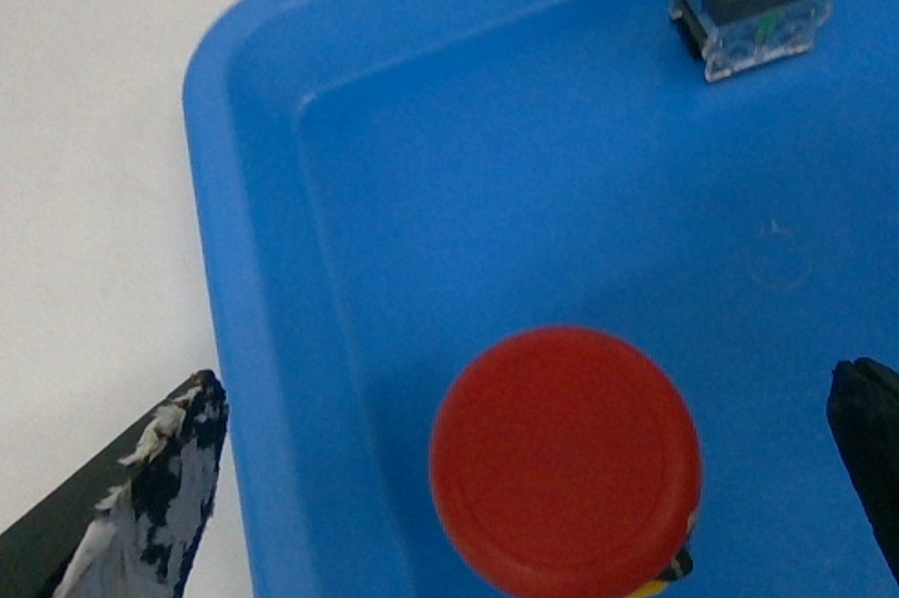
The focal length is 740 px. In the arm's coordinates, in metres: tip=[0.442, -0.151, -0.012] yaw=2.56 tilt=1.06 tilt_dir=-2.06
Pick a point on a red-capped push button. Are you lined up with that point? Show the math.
Red-capped push button: at (566, 467)
Going straight down, the gripper lands at: (528, 393)
Gap right in the image: about 0.004 m
Gap up in the image: about -0.010 m
Image right, in the arm's axes = (cos(yaw), sin(yaw)) = (cos(2.56), sin(2.56)) = (-0.836, 0.549)
Image up, in the arm's axes = (-sin(yaw), cos(yaw)) = (-0.549, -0.836)
Move = gap right * image right + gap up * image up = 0.004 * (-0.836, 0.549) + (-0.010) * (-0.549, -0.836) = (0.002, 0.011) m
New position = tip + move = (0.442, -0.151) + (0.002, 0.011) = (0.444, -0.140) m
Length of the move = sqrt(0.002^2 + 0.011^2) = 0.011 m
Lined up (within 0.02 m)? 0.011 < 0.02, so yes
